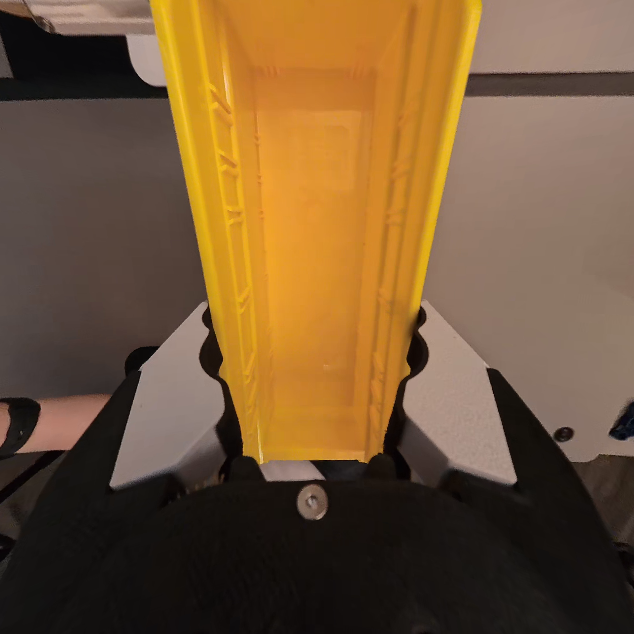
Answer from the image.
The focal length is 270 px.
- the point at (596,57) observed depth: 0.32 metres
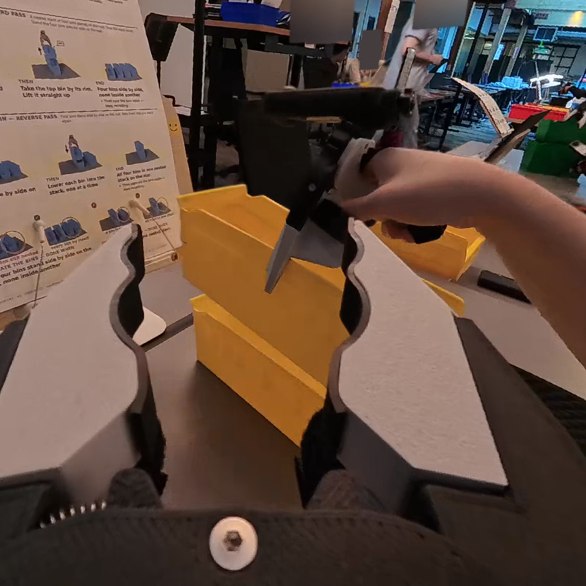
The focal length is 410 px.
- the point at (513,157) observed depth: 2.51 metres
